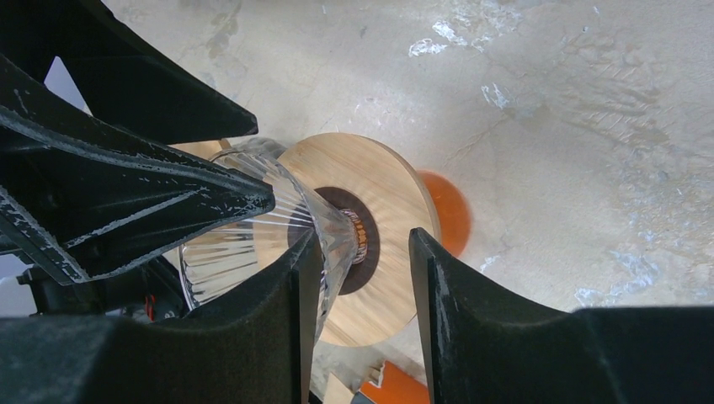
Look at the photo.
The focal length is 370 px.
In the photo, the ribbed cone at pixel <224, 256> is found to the left of the gripper.
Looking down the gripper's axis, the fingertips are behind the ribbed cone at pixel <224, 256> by 4.5 cm.
